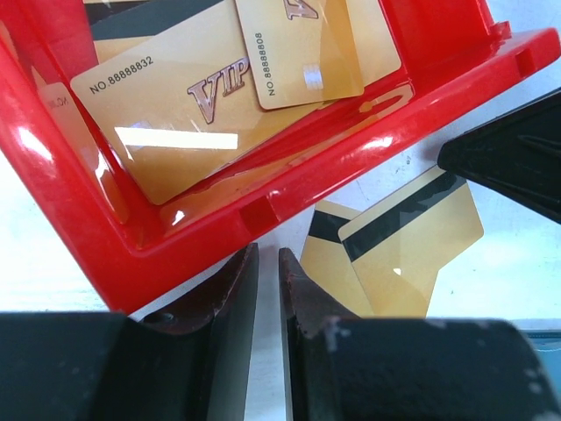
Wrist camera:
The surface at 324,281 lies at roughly 17 centimetres from the camera.
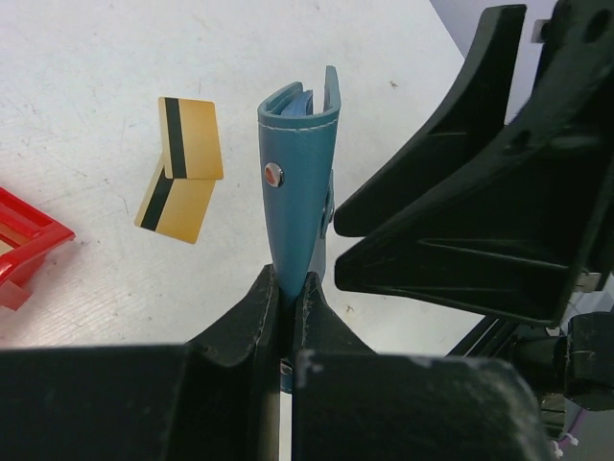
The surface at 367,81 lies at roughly 49 centimetres from the camera.
